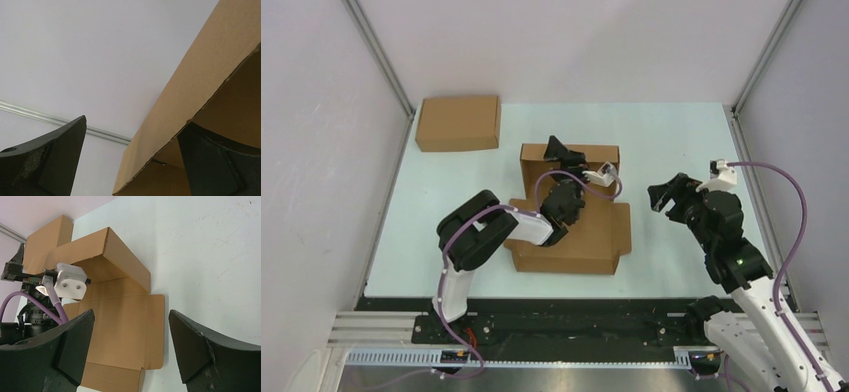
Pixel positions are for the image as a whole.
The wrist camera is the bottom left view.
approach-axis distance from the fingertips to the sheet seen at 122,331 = 10.6 centimeters
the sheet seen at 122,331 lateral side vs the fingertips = Left
